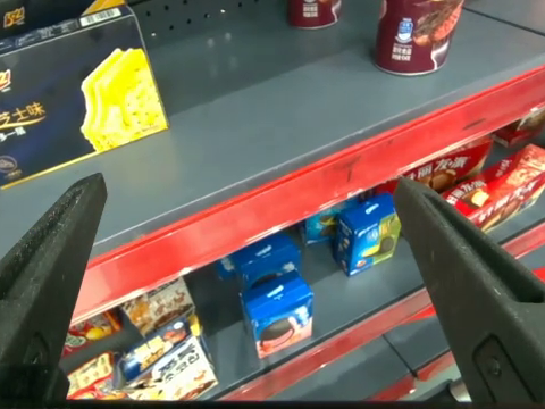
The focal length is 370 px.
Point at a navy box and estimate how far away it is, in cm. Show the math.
Pixel: (43, 108)
Edge pixels: (21, 35), (62, 165)
Size in the image = √((62 - 21)² + (165 - 35)²) = 136 px
Physical size ≈ 10.6 cm
Depth = focal length × physical size / size in the image = 370 × 10.6 / 136 = 28.8 cm
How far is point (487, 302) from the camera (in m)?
0.082
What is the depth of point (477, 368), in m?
0.086
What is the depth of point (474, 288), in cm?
8.6
